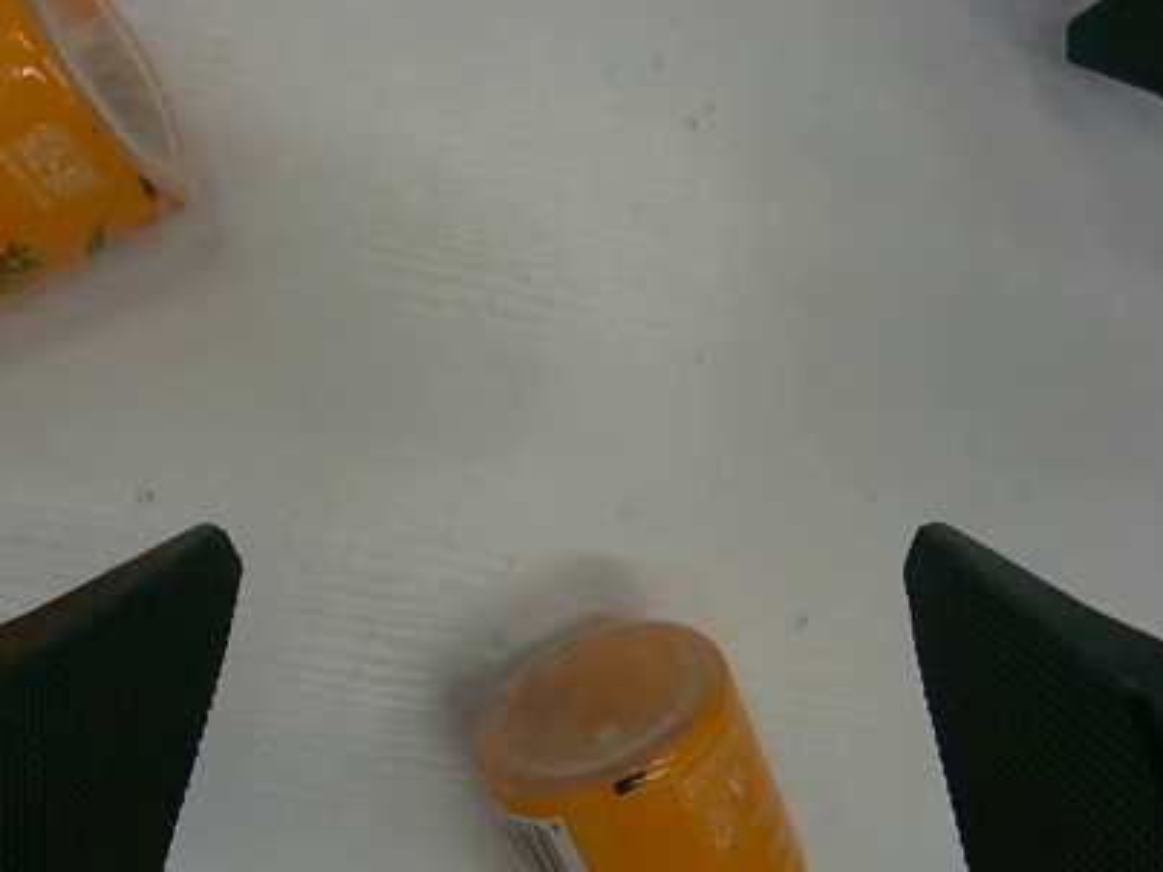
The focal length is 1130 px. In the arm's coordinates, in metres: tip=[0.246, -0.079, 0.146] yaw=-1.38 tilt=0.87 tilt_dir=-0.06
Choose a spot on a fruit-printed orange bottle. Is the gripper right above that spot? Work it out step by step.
Fruit-printed orange bottle: pixel (621, 769)
Where the gripper would land: (423, 512)
Error right in the image ≈ 0.033 m
Error up in the image ≈ -0.049 m
Image right, in the arm's axes = (cos(yaw), sin(yaw)) = (cos(-1.38), sin(-1.38)) = (0.190, -0.982)
Image up, in the arm's axes = (-sin(yaw), cos(yaw)) = (0.982, 0.190)
Move = error right × image right + error up × image up = 0.033 × (0.190, -0.982) + (-0.049) × (0.982, 0.190) = (-0.042, -0.042) m
New position = tip + move = (0.246, -0.079) + (-0.042, -0.042) = (0.204, -0.121) m
Distance to move = √((-0.042)² + (-0.042)²) = 0.059 m
Lined up (within 0.02 m)? 0.059 ≥ 0.02, so no
